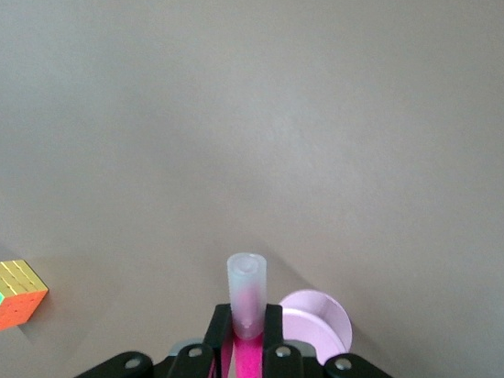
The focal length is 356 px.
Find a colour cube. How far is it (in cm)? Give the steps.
Pixel: (10, 296)
Endpoints: (10, 260), (10, 327)
Span in the image = 327 - 260 = 67 px
Physical span ≈ 8.2 cm
Distance from the camera = focal length · physical span / span in the image = 356 · 8.2 / 67 = 43.6 cm
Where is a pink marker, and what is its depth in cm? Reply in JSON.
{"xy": [247, 299], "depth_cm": 14.2}
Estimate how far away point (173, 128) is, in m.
0.41
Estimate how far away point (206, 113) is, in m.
0.40
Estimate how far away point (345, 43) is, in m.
0.36
